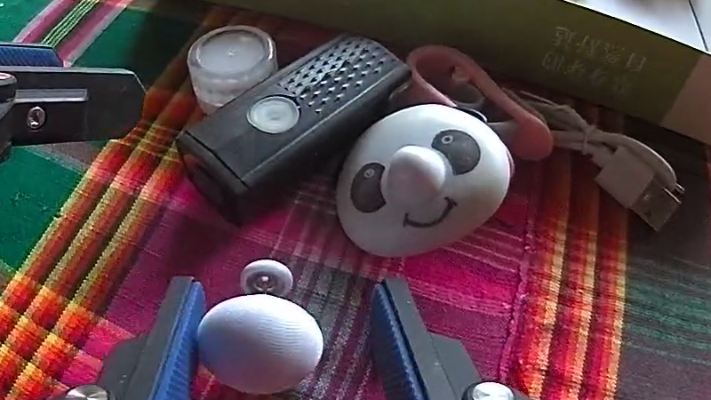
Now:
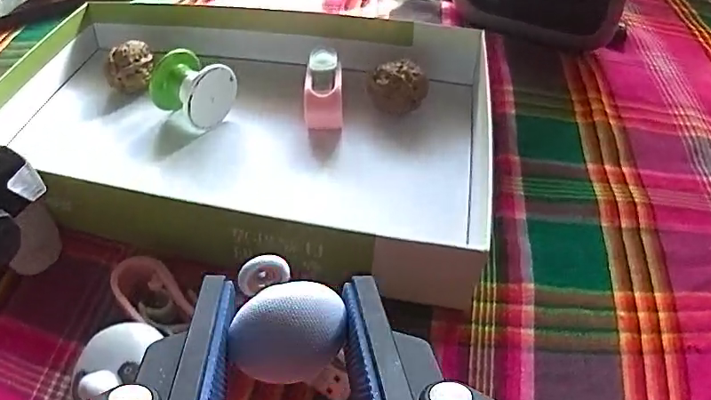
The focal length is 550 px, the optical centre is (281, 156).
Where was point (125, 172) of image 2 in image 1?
out of view
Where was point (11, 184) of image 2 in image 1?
moved
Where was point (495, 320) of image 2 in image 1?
out of view
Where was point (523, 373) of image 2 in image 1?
out of view
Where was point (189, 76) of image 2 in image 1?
out of view
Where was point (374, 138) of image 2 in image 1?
out of view
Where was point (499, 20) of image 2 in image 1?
out of view
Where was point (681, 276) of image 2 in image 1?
out of view
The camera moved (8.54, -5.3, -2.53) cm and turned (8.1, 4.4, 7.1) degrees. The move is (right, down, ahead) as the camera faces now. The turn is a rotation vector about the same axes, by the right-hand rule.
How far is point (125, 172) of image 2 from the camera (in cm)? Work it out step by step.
Match in image 1: out of view, so can't triangulate
Estimated depth ~ 25.5 cm
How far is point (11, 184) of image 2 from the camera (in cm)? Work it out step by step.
Match in image 1: it moved, so can't triangulate
Estimated depth ~ 16.2 cm
